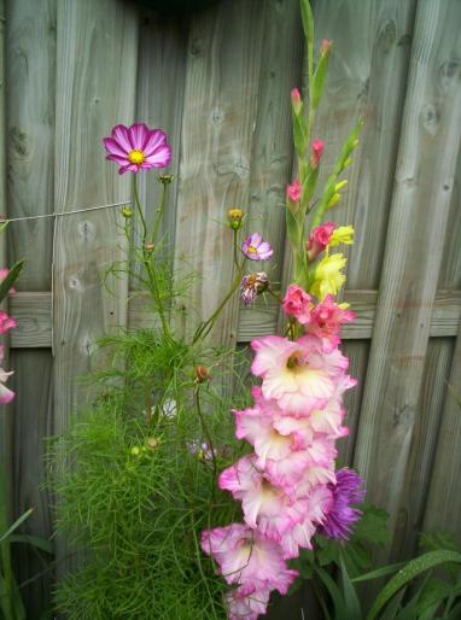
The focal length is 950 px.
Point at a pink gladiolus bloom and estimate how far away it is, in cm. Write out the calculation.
Location: (297, 372)
Opposite edges: (251, 345), (333, 387)
Apparent size = √((333 − 251)² + (387 − 345)²) = 92 px
Real size ≈ 10.0 cm
Depth = focal length × real size ÷ apparent size = 950 × 10.0 ÷ 92 = 103.3 cm
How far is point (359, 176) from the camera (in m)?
1.47
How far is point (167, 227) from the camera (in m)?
1.37
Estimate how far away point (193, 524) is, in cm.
116.5
